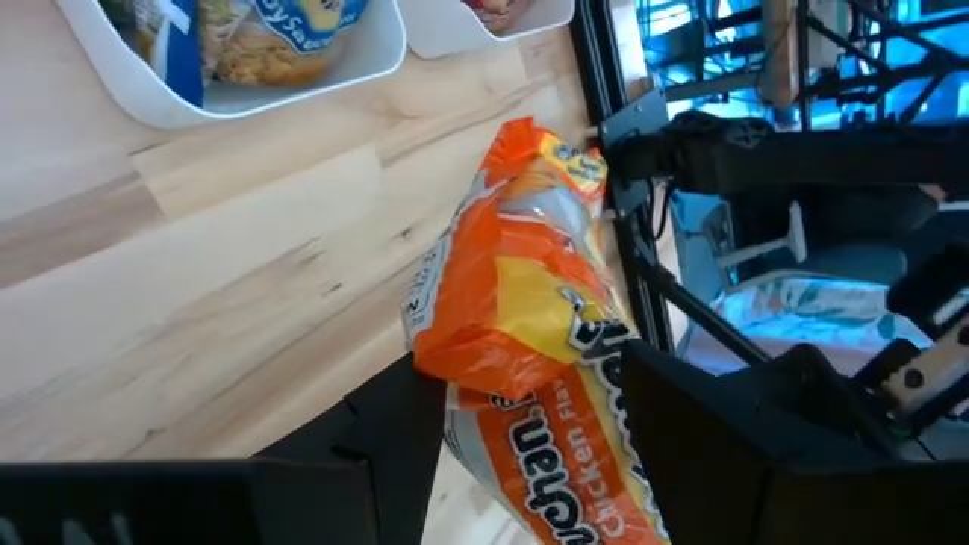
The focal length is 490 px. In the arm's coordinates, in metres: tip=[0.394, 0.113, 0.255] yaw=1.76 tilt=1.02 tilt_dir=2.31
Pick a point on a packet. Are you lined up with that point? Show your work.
Packet: pixel (517, 323)
Spot straight below the gripper: (534, 363)
Offset right in the picture ≈ -0.018 m
Offset up in the picture ≈ 0.008 m
Picture right, in the arm's axes = (cos(yaw), sin(yaw)) = (cos(1.76), sin(1.76)) = (-0.188, 0.982)
Picture up, in the arm's axes = (-sin(yaw), cos(yaw)) = (-0.982, -0.188)
Move = offset right × picture right + offset up × picture up = -0.018 × (-0.188, 0.982) + 0.008 × (-0.982, -0.188) = (-0.004, -0.019) m
Goal = tip + move = (0.394, 0.113) + (-0.004, -0.019) = (0.390, 0.094) m
Length of the move = √((-0.004)² + (-0.019)²) = 0.019 m
Lined up (within 0.02 m)? 0.019 < 0.02, so yes
